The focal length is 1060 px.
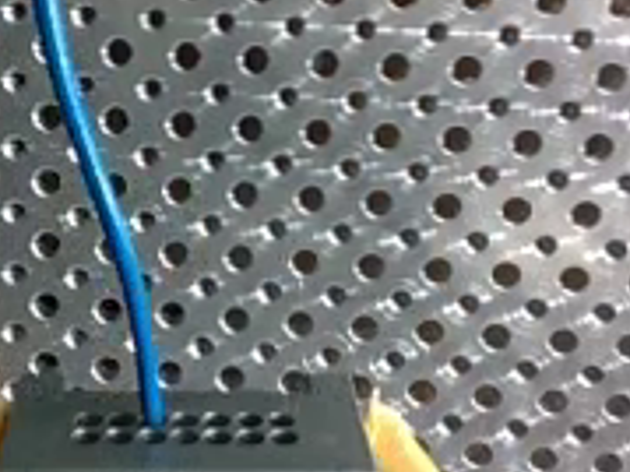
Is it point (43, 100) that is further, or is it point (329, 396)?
point (43, 100)

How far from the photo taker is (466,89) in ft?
1.034

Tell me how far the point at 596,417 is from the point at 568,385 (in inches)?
0.56

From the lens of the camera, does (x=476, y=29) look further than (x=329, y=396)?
Yes

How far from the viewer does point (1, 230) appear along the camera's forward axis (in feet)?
1.042

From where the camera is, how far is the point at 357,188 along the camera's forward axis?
321mm

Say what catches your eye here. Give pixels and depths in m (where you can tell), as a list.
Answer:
- grey connector (184, 456): 0.114 m
- blue cable (96, 191)

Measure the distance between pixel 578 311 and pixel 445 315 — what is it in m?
0.039

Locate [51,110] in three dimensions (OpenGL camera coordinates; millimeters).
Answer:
(-79, 38, -312)

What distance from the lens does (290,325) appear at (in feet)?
1.098

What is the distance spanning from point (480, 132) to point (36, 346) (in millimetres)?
150

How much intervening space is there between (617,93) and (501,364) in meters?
0.087

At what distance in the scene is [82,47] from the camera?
305 millimetres

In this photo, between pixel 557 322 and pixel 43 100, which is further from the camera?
pixel 557 322

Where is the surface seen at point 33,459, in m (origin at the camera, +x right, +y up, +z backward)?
(-0.031, -0.024, -0.112)

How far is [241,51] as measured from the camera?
0.309 metres

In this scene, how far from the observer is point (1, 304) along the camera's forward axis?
0.324 meters

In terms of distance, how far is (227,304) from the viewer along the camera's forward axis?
32.8 cm
